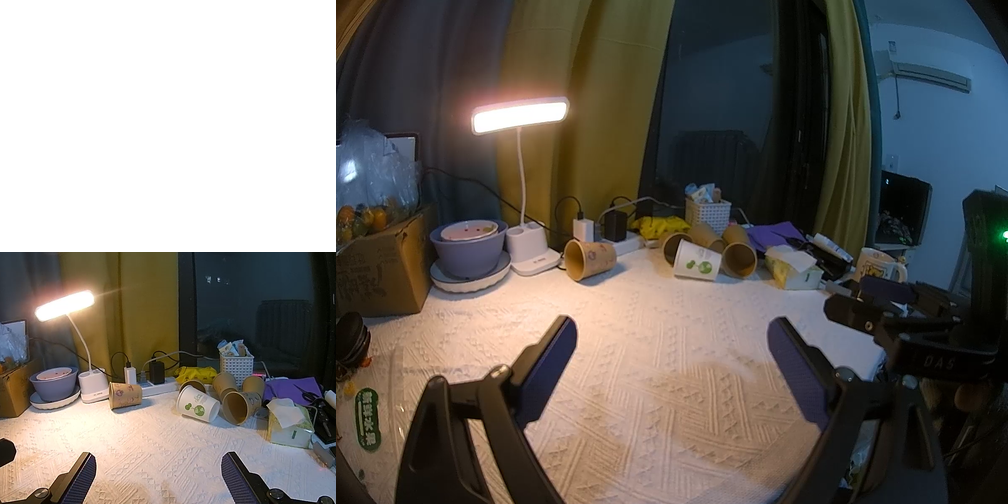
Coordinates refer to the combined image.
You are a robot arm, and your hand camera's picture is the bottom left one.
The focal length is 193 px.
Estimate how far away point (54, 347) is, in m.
0.585
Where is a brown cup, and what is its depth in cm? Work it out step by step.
Pixel: (125, 395)
Endpoints: (125, 383), (125, 406)
Span in the image = 406 − 383 = 23 px
Actual span ≈ 5.9 cm
Distance = focal length × actual span ÷ span in the image = 193 × 5.9 ÷ 23 = 49.5 cm
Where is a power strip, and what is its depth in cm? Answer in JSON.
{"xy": [157, 384], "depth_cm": 60.8}
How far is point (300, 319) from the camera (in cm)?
74.3
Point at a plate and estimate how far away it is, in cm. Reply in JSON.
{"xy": [58, 404], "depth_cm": 50.7}
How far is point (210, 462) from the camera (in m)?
0.309
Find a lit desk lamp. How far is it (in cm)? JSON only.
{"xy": [91, 387], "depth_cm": 58.7}
